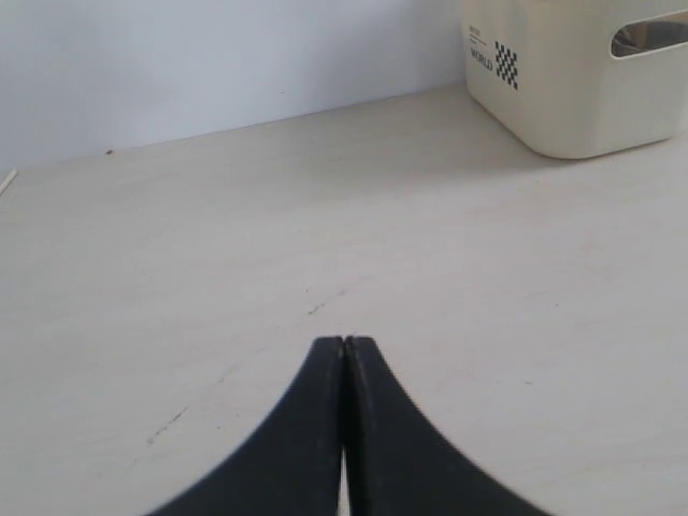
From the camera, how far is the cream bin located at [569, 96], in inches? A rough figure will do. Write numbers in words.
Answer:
Seventeen inches
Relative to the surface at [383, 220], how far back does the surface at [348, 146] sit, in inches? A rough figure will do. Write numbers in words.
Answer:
Five inches
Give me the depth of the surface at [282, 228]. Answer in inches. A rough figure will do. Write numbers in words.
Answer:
Nineteen inches
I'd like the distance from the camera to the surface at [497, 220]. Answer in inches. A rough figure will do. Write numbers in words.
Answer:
Seventeen inches
